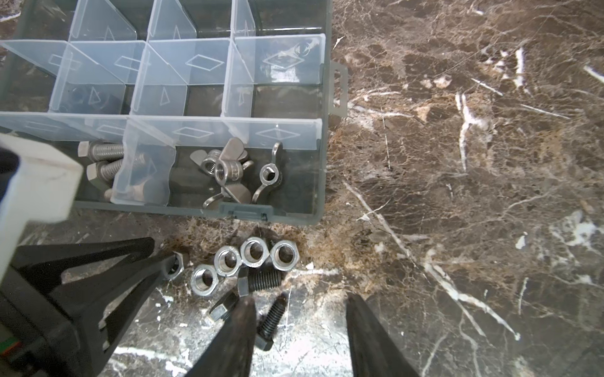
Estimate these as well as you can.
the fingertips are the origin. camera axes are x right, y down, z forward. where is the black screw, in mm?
[-22, 49, 76]
